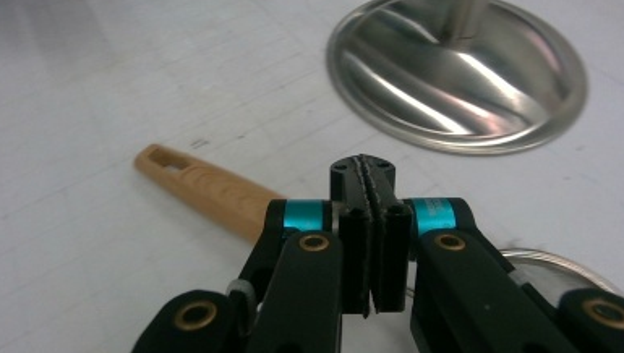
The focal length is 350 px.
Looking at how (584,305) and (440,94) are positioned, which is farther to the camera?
(440,94)

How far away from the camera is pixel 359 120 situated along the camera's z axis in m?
0.182

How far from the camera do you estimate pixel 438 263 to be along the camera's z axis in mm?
63

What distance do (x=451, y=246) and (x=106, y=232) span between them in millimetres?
144

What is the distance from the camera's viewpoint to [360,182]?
0.091 m

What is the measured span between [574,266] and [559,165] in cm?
5.0

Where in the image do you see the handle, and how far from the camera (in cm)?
[200, 183], 15.1 cm

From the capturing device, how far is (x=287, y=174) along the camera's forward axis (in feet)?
0.542

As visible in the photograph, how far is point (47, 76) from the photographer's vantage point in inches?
8.50

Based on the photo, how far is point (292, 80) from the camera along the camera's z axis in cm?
20.3

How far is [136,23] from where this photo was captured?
0.803ft

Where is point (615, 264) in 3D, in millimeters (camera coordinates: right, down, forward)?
(117, 34, 132)

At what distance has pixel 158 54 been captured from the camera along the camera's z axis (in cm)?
22.3

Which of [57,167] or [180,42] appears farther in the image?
[180,42]

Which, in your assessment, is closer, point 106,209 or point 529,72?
point 106,209

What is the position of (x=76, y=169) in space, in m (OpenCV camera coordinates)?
(-0.114, -0.004, 0.174)

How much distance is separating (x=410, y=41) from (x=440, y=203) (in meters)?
0.153

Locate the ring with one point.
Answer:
(564, 263)

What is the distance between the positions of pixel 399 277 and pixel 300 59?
16.7cm
